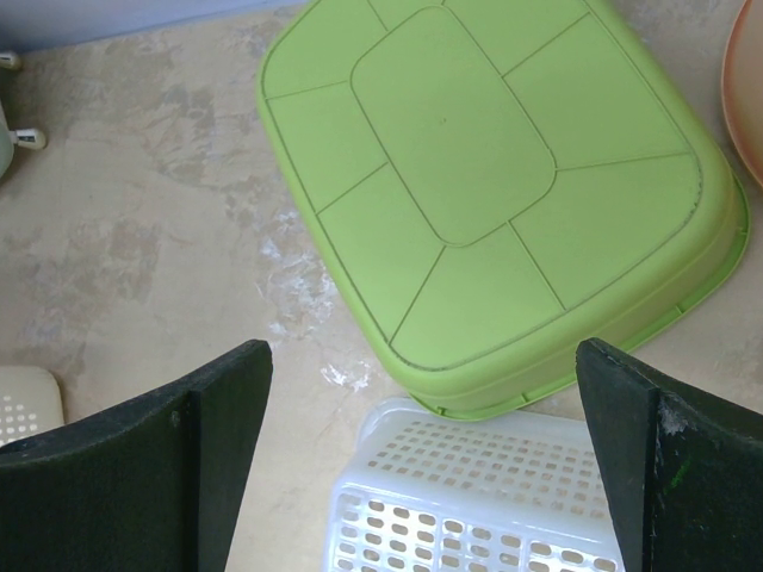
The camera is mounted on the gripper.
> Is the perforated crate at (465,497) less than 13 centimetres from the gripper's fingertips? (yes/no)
No
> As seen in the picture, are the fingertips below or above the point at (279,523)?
Above
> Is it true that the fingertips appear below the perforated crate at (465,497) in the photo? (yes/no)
No
